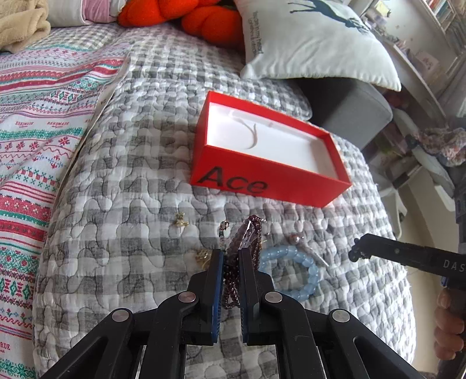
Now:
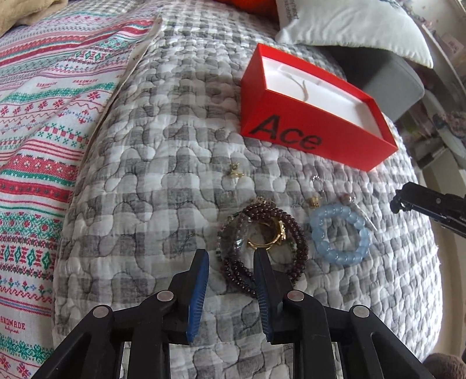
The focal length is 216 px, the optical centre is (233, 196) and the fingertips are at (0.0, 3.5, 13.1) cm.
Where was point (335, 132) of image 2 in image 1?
[281, 177]
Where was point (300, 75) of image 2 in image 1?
[251, 119]
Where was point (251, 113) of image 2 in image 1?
[196, 165]
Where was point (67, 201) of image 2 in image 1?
[42, 240]
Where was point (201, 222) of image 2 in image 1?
[149, 267]
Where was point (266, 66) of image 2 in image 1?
[213, 116]
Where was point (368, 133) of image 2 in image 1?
[317, 175]
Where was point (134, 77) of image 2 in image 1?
[99, 124]
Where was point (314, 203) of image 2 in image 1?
[258, 246]
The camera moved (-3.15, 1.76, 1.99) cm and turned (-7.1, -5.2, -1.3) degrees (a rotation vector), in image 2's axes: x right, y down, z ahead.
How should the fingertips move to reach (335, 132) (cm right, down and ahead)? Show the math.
Match in image 1: (281, 177)
Lens distortion: too large to triangulate
Estimated depth ~ 18.5 cm
Right of the camera ~ 9.8 cm
Down from the camera ~ -6.2 cm
From the fingertips = (right, down, depth) - fingertips = (9.8, -6.2, 18.5) - (0.0, 3.5, 13.1) = (9.8, -9.7, 5.4) cm
Is that point where the fingertips would close? no
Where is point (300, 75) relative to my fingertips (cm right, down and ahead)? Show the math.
Match in image 1: (251, 119)
Lens distortion: too large to triangulate
Estimated depth ~ 21.5 cm
Right of the camera ~ 7.8 cm
Down from the camera ~ -14.1 cm
From the fingertips = (right, down, depth) - fingertips = (7.8, -14.1, 21.5) - (0.0, 3.5, 13.1) = (7.8, -17.6, 8.4) cm
Is that point where the fingertips would close? no
